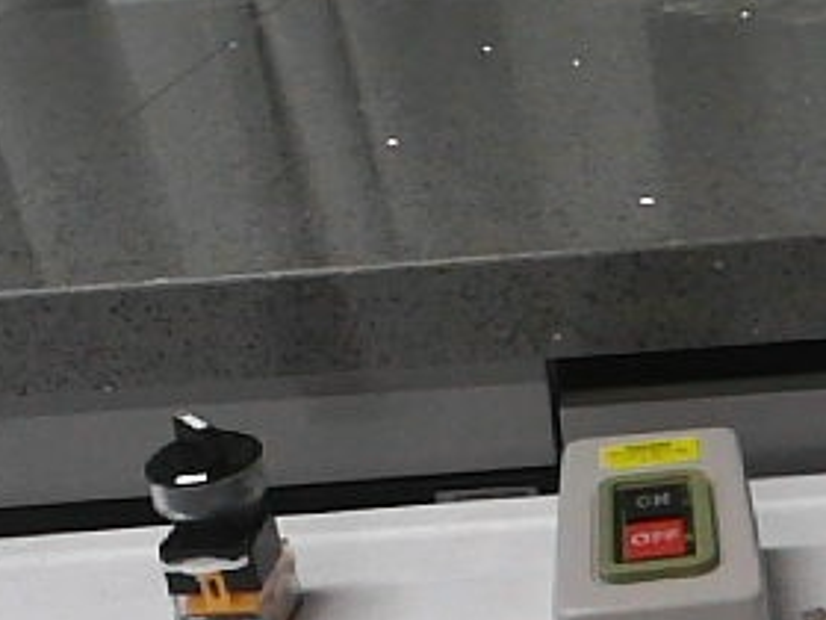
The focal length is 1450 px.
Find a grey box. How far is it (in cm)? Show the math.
Position in the image: (662, 586)
Edge pixels: (556, 589), (771, 589)
Apparent size = 771 − 556 = 215 px
True size ≈ 5.8 cm
Distance from the camera = focal length × true size ÷ apparent size = 1450 × 5.8 ÷ 215 = 39.1 cm
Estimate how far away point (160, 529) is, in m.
0.540
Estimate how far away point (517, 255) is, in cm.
49.3
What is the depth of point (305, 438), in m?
0.540
